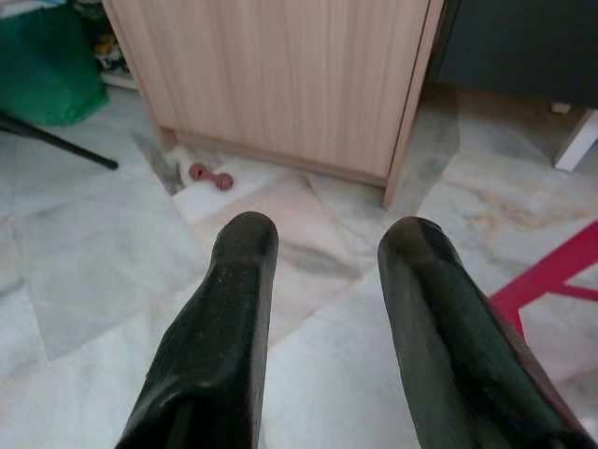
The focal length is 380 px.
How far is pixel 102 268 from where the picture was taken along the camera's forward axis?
77.7 centimetres

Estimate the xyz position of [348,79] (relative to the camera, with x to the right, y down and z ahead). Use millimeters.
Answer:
(80, -250, 646)

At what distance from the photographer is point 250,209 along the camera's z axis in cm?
86.2

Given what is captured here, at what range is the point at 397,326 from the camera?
0.308 feet

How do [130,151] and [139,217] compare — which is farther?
[130,151]

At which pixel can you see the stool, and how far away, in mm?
(551, 272), 488 mm

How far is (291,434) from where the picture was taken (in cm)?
58.5

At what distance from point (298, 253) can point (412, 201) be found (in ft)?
0.978

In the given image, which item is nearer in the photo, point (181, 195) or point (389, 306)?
point (389, 306)

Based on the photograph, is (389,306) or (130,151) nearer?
(389,306)

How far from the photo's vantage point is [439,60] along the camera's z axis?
2.410 feet

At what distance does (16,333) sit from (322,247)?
1.964 ft

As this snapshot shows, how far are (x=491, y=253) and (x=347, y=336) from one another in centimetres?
35.9

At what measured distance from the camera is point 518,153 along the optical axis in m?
0.970

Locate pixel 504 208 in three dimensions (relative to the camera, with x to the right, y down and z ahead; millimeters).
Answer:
(460, -41, 861)

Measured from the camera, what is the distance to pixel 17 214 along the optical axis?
0.865m

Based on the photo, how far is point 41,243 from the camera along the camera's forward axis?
817 millimetres

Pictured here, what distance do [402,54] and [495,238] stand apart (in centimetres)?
45.2
